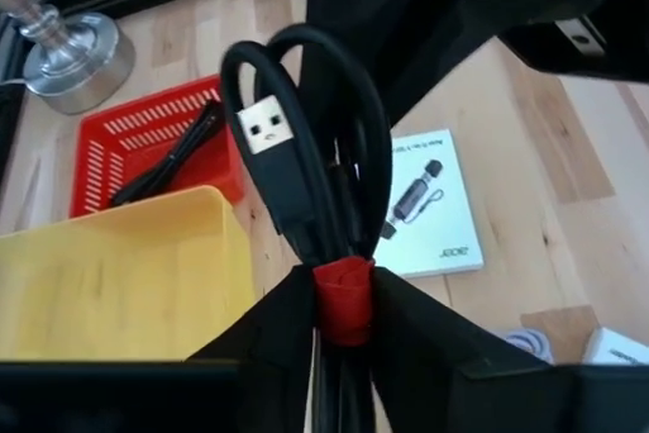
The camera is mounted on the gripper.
the USB plug at 266,122 lateral position vs fingertips - left: 2 cm
up/down move to align with the USB plug at 266,122 (tool frame) - up: 4 cm
